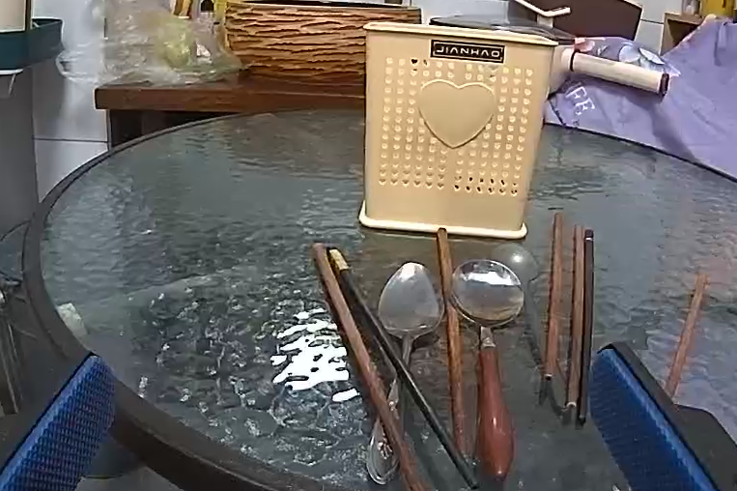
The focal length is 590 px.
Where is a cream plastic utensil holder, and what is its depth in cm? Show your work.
Pixel: (453, 100)
Edges: (367, 124), (539, 137)
Size in the image = sqrt((539 - 367)^2 + (137 - 124)^2) = 172 px
Physical size ≈ 13.1 cm
Depth = focal length * physical size / size in the image = 590 * 13.1 / 172 = 44.9 cm
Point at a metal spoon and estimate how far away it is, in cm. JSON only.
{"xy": [411, 300], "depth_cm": 33.4}
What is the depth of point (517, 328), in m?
0.338
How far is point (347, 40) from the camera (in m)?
1.004
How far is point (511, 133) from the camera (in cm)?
43.3
